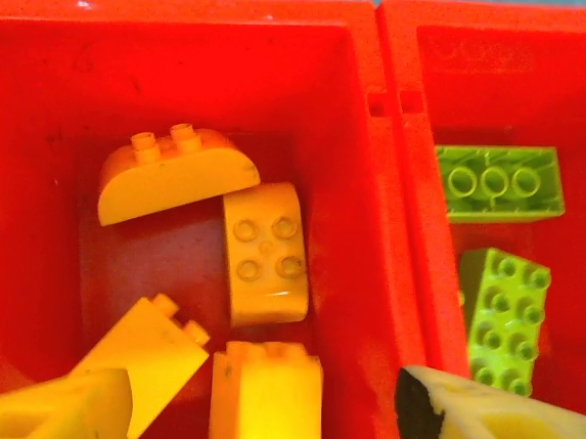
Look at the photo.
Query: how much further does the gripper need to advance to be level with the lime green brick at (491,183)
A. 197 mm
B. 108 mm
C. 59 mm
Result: B
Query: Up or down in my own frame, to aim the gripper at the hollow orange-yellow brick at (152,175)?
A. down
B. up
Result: B
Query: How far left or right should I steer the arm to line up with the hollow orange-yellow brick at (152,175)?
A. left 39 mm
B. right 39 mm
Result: A
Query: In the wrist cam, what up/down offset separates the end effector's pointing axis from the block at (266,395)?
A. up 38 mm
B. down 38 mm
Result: B
